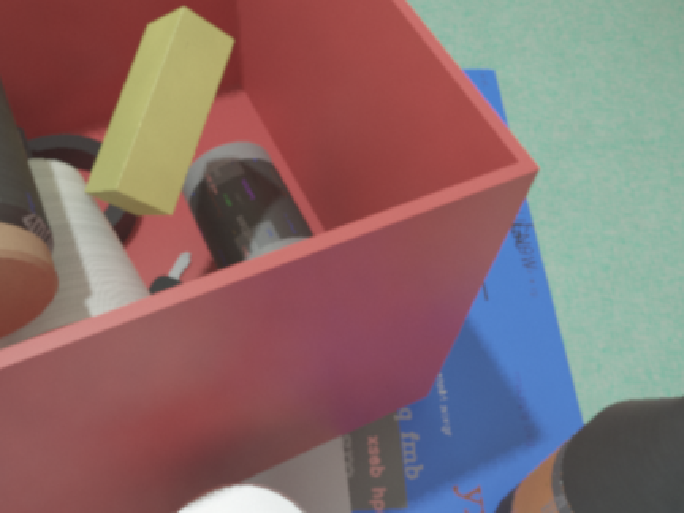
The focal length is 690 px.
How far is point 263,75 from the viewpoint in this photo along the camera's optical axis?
0.496 meters

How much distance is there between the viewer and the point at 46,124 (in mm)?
507

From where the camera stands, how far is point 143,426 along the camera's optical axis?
0.269m

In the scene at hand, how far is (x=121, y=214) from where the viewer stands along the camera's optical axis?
0.455 m

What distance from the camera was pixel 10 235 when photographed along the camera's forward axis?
0.780ft

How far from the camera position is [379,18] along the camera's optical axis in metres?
0.309

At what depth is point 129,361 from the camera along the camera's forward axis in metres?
0.223

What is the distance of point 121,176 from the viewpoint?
12.11 inches

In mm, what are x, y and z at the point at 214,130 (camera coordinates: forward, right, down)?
(533, -98, -96)

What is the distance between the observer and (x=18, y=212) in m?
0.246
